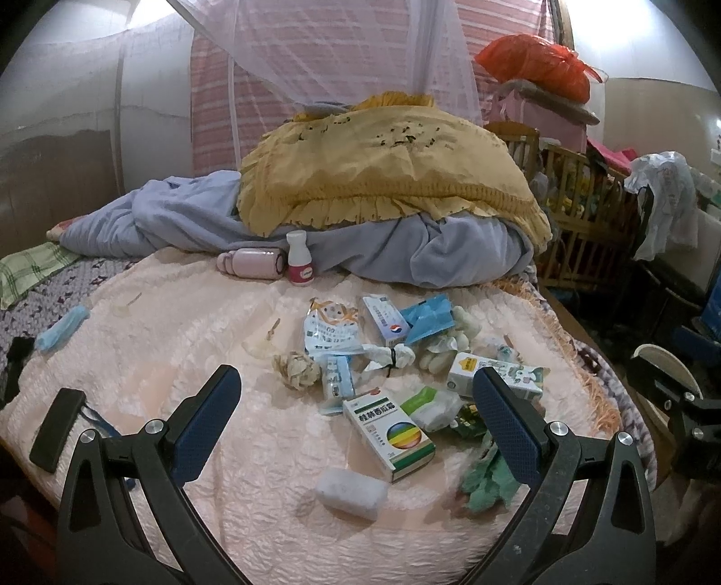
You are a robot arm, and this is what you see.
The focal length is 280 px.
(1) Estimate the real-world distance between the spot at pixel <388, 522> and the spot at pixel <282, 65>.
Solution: 31.6 inches
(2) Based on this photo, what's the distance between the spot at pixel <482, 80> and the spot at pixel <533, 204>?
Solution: 53.4 inches
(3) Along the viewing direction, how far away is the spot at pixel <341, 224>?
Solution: 20.8 inches
